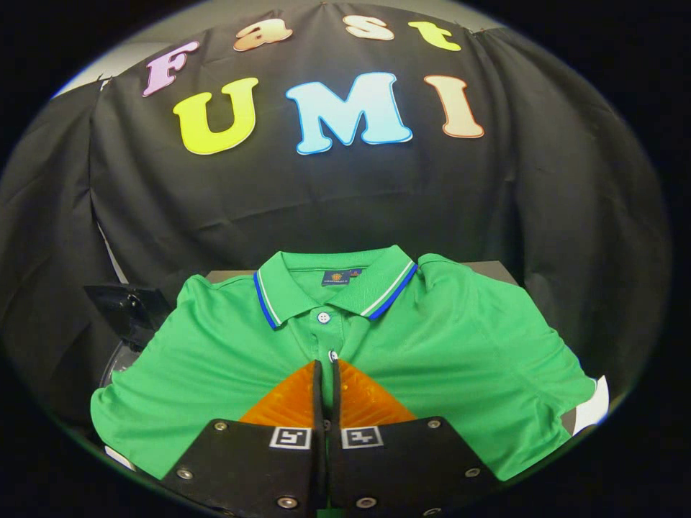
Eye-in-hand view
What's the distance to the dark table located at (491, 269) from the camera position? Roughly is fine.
234 mm

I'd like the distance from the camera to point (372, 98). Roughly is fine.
545 mm

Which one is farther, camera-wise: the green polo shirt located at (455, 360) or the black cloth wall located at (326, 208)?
the black cloth wall

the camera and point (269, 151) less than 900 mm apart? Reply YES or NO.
YES

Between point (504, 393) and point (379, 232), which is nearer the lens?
point (504, 393)

